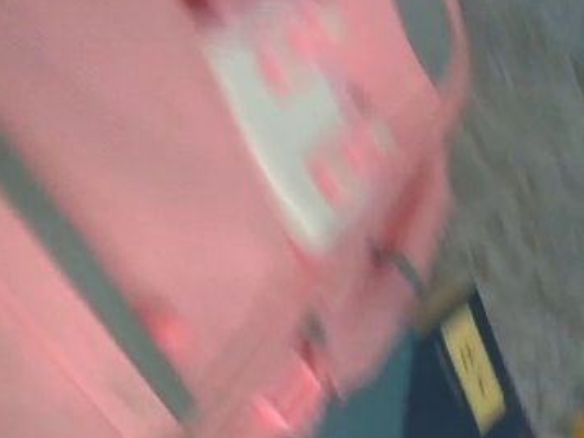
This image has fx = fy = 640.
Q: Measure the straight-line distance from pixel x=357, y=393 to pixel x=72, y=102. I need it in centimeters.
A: 26.4cm
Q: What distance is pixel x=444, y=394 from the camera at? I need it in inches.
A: 18.3in
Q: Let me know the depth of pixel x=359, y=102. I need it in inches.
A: 12.3in
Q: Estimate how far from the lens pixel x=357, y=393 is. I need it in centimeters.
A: 39.7cm
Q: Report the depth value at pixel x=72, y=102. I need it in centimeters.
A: 21.0cm
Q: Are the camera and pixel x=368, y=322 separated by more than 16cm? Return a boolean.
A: True
